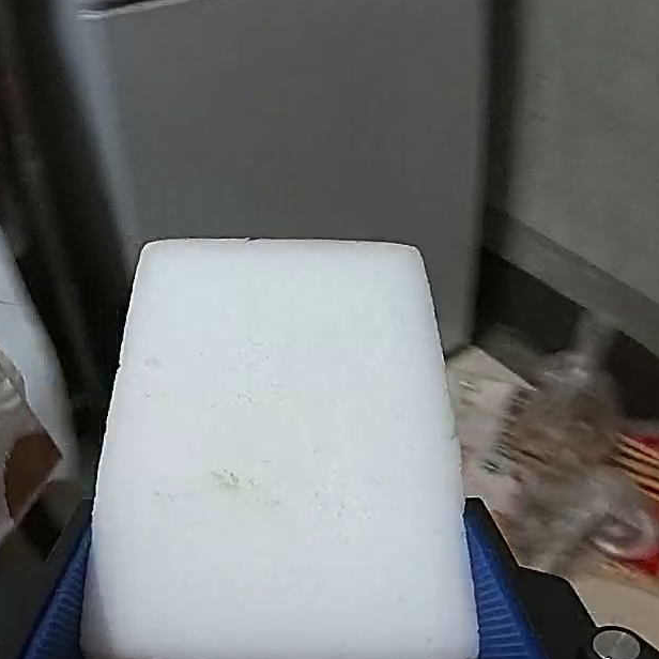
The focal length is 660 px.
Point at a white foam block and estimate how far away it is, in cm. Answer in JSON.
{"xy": [279, 539], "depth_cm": 10.5}
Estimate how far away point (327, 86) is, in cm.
66.2
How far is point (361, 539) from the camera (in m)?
0.10
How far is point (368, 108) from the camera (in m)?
0.70
